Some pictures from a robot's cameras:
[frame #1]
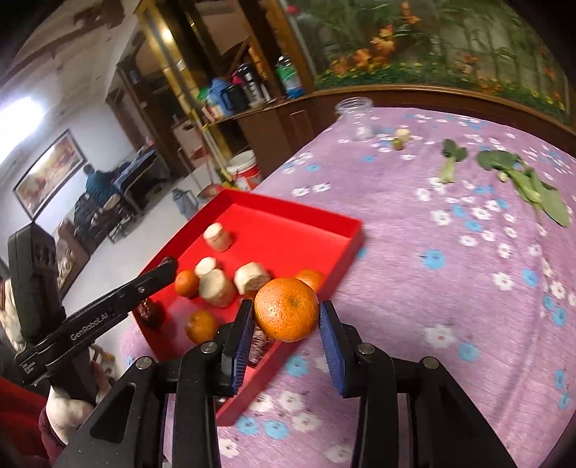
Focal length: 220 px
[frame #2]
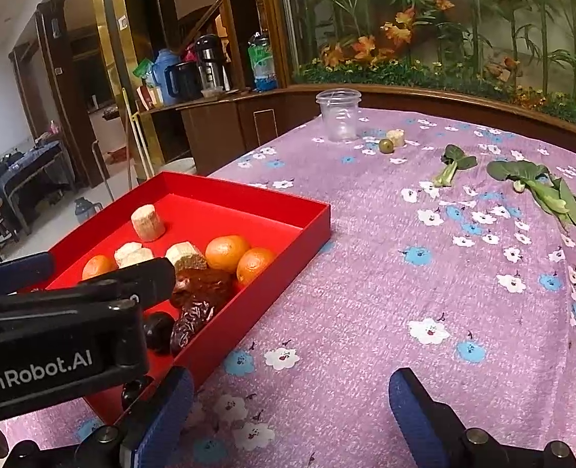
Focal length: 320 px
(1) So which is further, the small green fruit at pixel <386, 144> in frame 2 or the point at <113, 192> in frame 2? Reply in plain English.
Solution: Seen from the camera, of the small green fruit at pixel <386, 144> in frame 2 and the point at <113, 192> in frame 2 the further one is the point at <113, 192> in frame 2.
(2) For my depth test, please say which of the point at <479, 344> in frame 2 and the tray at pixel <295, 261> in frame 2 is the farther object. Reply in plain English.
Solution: In terms of distance to the camera, between the point at <479, 344> in frame 2 and the tray at pixel <295, 261> in frame 2 the larger belongs to the tray at pixel <295, 261> in frame 2.
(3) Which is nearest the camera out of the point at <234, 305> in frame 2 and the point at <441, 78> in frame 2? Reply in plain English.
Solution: Between the point at <234, 305> in frame 2 and the point at <441, 78> in frame 2, the one closer to the camera is the point at <234, 305> in frame 2.
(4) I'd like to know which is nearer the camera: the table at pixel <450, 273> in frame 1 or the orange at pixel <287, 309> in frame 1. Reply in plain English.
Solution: Comparing the table at pixel <450, 273> in frame 1 with the orange at pixel <287, 309> in frame 1, the nearer to the camera is the orange.
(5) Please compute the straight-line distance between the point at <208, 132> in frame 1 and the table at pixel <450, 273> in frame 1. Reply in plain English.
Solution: The straight-line distance between the point at <208, 132> in frame 1 and the table at pixel <450, 273> in frame 1 is 216.7 centimeters.
